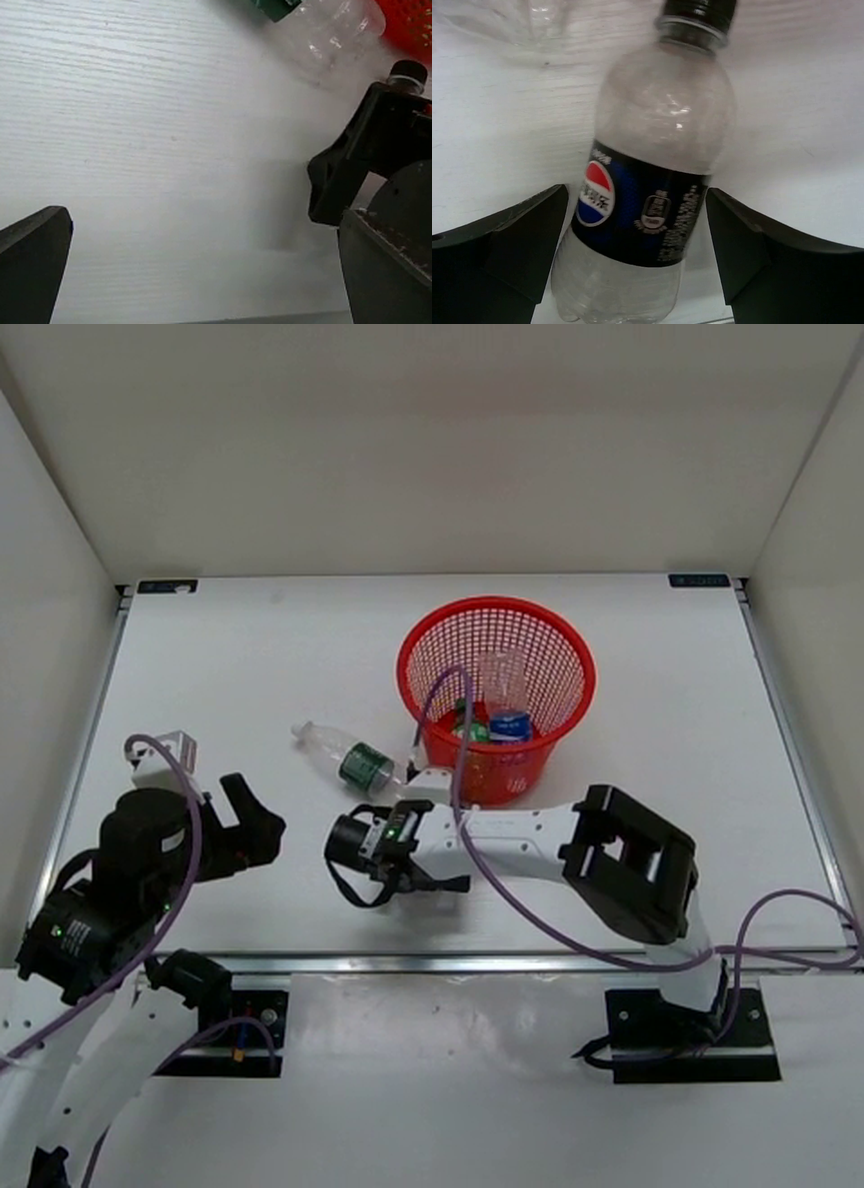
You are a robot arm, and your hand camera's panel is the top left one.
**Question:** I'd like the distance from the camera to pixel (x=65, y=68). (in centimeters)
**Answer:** 33.1 cm

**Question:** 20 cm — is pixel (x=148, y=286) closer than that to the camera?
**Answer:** no

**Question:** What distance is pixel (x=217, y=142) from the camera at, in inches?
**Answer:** 14.5 in

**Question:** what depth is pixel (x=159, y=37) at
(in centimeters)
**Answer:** 35.6 cm

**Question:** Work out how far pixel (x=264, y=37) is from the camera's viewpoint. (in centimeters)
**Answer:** 38.6 cm

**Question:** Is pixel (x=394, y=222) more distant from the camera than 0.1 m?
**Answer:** yes

